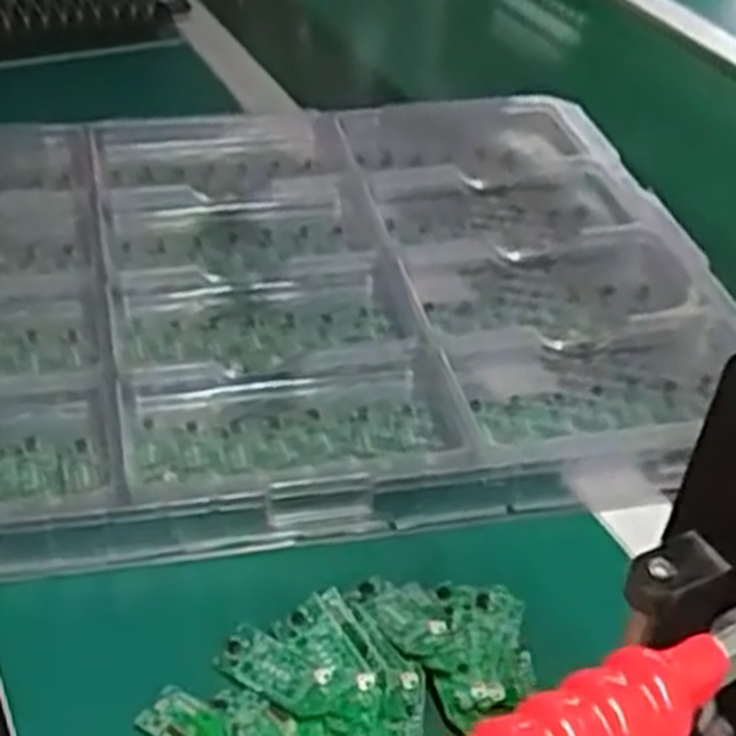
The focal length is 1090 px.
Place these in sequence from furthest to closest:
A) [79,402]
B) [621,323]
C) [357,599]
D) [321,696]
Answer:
[621,323]
[79,402]
[357,599]
[321,696]

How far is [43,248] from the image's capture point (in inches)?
28.73

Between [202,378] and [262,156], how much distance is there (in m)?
0.28

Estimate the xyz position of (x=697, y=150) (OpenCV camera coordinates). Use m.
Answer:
(0.301, -0.198, 1.041)

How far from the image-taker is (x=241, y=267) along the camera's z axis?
2.312 ft

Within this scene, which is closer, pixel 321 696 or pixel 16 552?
pixel 321 696

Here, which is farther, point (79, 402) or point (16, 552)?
point (79, 402)

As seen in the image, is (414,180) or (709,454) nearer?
(709,454)

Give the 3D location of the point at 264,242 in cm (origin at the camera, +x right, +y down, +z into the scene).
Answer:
(-6.9, -8.3, 73.3)

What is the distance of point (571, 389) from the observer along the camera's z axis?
61.5 centimetres

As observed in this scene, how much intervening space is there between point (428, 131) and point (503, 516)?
1.281ft

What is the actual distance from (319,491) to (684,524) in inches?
10.17

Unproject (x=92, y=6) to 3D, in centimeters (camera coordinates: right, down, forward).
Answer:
(-24.5, -32.0, 98.8)

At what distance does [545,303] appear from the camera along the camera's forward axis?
2.265 ft

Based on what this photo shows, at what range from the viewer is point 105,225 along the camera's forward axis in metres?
0.74

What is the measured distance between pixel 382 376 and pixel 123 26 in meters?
0.55

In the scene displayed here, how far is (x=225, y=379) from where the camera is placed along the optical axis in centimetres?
60.2

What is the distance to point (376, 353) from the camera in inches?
24.40

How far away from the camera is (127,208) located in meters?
0.75

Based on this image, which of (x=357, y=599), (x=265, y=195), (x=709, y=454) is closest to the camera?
(x=709, y=454)

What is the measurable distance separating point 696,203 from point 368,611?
69.5 centimetres

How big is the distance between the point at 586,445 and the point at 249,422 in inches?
6.99

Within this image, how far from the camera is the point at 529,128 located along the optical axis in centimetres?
86.3
